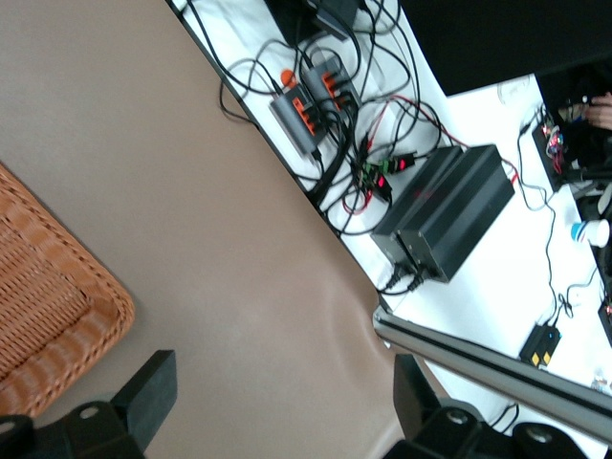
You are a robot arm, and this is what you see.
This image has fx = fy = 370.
The brown basket @ (67,310) sits 37.3 centimeters from the gripper's fingertips.
